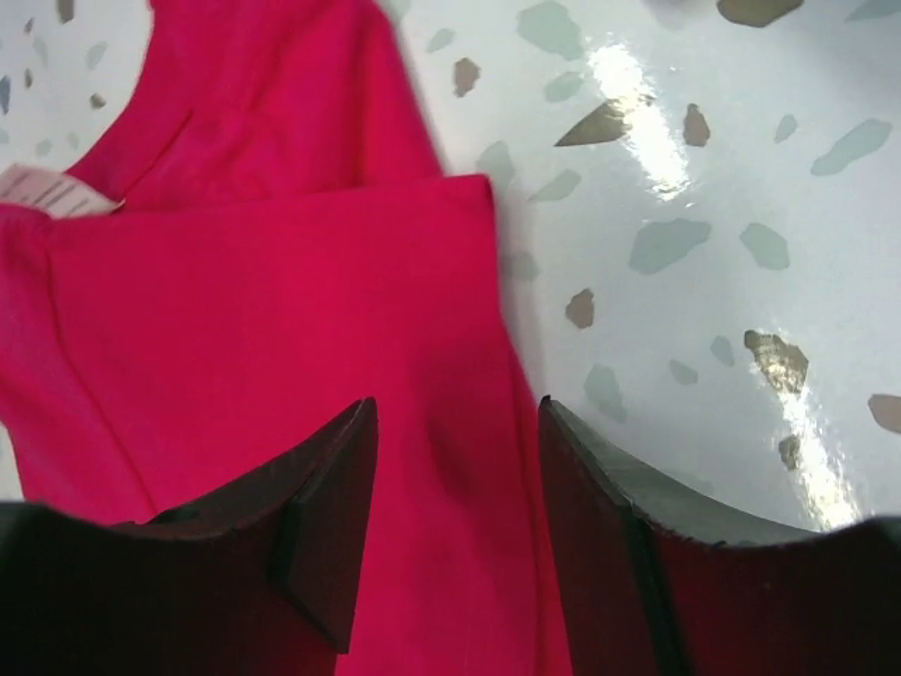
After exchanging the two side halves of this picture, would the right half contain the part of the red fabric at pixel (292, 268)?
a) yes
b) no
a
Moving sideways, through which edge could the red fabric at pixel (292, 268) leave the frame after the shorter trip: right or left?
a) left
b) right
a
